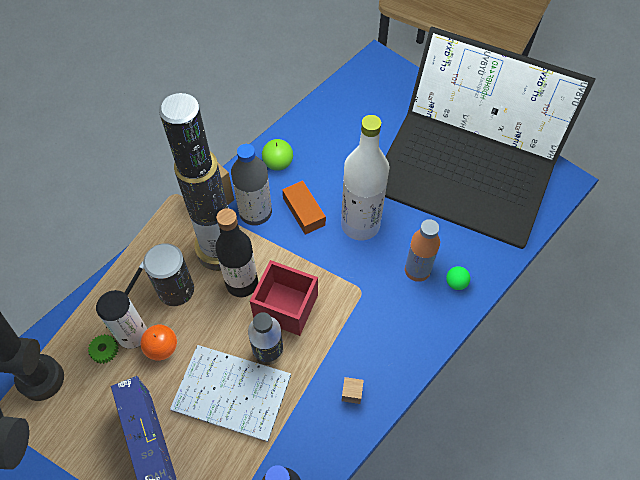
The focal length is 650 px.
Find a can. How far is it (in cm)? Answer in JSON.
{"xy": [169, 274], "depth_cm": 107.5}
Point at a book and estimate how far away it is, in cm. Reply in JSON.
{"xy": [231, 393], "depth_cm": 109.0}
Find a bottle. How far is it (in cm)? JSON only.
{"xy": [423, 251], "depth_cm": 110.7}
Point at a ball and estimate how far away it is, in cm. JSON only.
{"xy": [458, 278], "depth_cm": 116.2}
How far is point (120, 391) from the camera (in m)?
1.01
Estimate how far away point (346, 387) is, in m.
1.07
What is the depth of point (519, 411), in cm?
177.6
